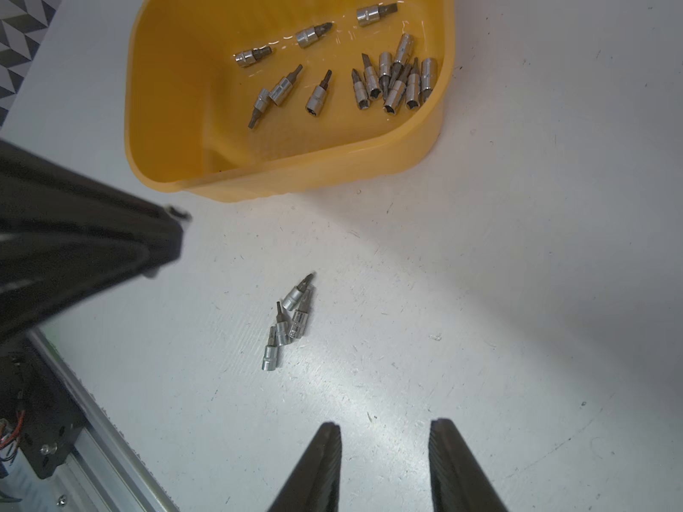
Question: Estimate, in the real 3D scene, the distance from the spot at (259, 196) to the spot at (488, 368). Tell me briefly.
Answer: Around 21.2 centimetres, point to point.

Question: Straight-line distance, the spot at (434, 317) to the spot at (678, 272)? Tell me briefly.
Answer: Close to 14.1 centimetres.

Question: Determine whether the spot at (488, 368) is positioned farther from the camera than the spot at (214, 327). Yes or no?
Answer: No.

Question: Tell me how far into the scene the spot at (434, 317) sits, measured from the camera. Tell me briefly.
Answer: That's 19.7 centimetres.

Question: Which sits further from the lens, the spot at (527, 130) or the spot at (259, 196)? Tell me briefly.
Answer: Looks like the spot at (259, 196).

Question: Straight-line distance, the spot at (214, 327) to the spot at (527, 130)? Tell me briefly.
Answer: It's about 28.3 centimetres.

